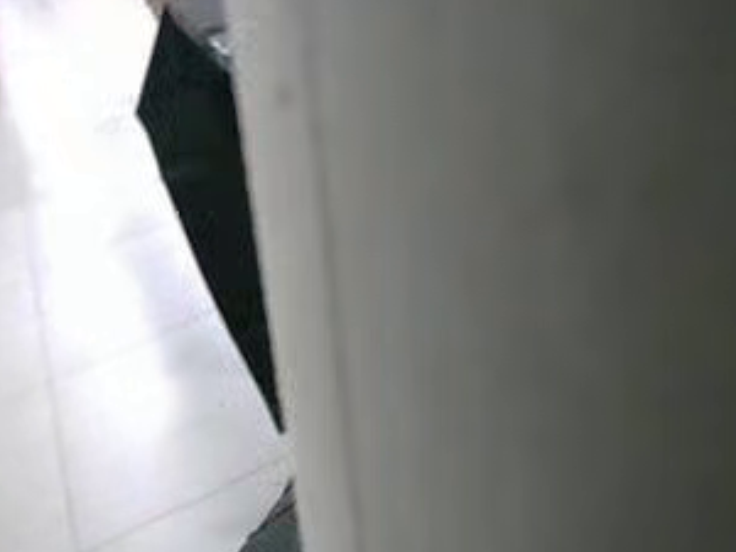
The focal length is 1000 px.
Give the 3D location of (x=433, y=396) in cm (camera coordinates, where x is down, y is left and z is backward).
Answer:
(0.7, -0.4, -5.5)

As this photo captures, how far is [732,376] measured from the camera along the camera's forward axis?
48 millimetres

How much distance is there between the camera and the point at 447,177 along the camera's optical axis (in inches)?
1.93

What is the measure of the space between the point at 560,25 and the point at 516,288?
13 mm

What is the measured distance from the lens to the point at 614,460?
0.051m

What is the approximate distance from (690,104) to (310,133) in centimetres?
2.0

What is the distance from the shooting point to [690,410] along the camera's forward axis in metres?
0.049

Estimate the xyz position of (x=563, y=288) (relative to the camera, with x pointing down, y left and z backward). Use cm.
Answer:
(0.1, -1.0, -4.9)

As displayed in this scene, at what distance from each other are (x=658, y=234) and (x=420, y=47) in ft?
0.047

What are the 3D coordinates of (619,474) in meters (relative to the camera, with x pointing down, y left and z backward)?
(0.011, -0.013, -0.051)

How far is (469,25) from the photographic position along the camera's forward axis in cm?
4.6

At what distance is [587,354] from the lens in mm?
50

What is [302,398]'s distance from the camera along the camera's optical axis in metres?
0.064

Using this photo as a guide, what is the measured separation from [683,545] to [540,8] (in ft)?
0.096

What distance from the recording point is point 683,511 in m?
0.052

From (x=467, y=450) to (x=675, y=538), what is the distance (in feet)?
0.040

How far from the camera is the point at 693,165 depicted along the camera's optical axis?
4.4 centimetres
